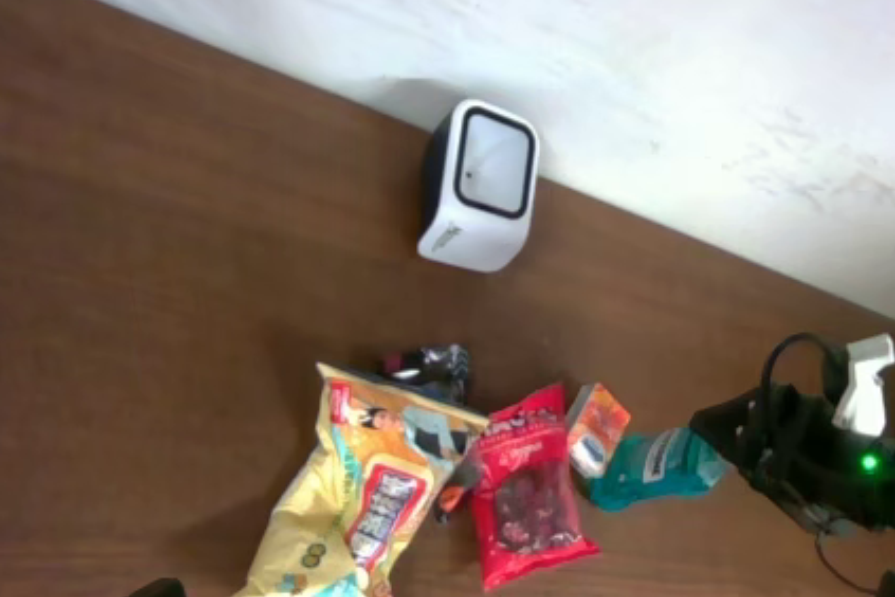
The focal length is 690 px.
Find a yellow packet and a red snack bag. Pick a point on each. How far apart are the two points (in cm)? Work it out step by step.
Yellow packet: at (350, 513), depth ≈ 47.1 cm
Red snack bag: at (527, 526), depth ≈ 55.0 cm
Gap in the image plane ≈ 12.4 cm
Depth gap = 55.0 − 47.1 = 7.9 cm
Straight-line distance = √(gap in the image plane² + depth gap²) = √(12.4² + 7.9²) = 14.7 cm
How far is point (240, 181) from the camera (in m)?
0.529
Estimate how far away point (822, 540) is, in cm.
82.5
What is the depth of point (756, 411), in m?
0.478
